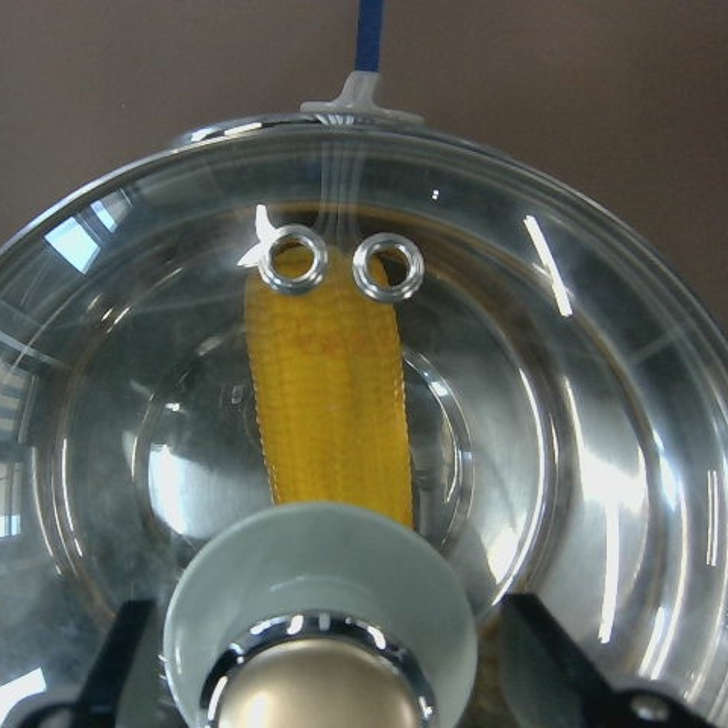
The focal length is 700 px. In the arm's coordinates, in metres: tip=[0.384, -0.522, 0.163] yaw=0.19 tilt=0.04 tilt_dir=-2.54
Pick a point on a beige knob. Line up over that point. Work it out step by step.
Beige knob: at (317, 684)
Spot straight below the gripper: (326, 622)
Offset right in the picture ≈ -0.003 m
Offset up in the picture ≈ 0.004 m
Picture right, in the arm's axes = (cos(yaw), sin(yaw)) = (cos(0.19), sin(0.19)) = (0.982, 0.189)
Picture up, in the arm's axes = (-sin(yaw), cos(yaw)) = (-0.189, 0.982)
Move = offset right × picture right + offset up × picture up = -0.003 × (0.982, 0.189) + 0.004 × (-0.189, 0.982) = (-0.004, 0.003) m
New position = tip + move = (0.384, -0.522) + (-0.004, 0.003) = (0.380, -0.519) m
Length of the move = √((-0.004)² + 0.003²) = 0.005 m
Lined up before the move (within 0.02 m)? 0.005 < 0.02, so yes
